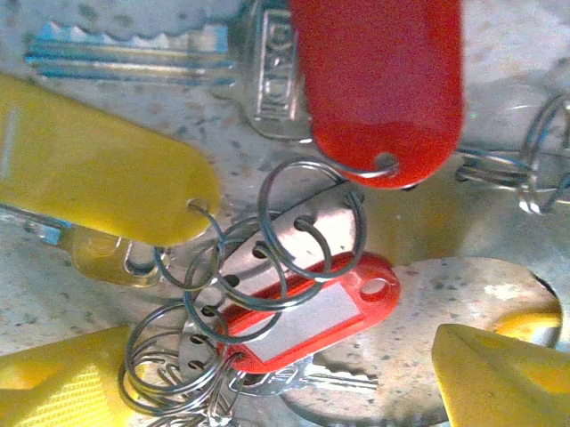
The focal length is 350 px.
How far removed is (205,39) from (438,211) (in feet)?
0.197

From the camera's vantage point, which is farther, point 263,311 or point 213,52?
point 263,311

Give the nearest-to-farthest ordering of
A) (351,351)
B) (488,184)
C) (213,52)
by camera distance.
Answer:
1. (213,52)
2. (488,184)
3. (351,351)

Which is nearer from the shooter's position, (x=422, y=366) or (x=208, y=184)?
(x=208, y=184)

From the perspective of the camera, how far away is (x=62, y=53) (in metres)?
0.054

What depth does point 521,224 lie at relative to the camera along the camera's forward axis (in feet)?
0.274

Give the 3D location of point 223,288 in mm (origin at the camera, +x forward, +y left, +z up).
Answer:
(78, 14, -17)

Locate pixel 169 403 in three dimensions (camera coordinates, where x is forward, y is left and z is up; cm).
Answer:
(9.2, 3.1, -5.1)

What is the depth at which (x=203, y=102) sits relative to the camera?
6.0 centimetres

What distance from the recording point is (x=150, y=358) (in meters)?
0.096

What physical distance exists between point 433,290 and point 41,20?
101 mm

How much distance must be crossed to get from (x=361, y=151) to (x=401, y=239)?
0.029 meters

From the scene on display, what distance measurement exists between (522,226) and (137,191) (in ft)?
0.289

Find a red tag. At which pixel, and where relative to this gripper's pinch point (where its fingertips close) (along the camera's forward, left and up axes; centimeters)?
[315,315], offset (-0.9, -0.6, 1.0)

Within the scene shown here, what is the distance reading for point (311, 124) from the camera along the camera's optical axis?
0.211 feet

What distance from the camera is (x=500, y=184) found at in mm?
76

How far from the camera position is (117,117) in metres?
0.060

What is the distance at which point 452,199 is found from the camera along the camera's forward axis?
7.7 centimetres
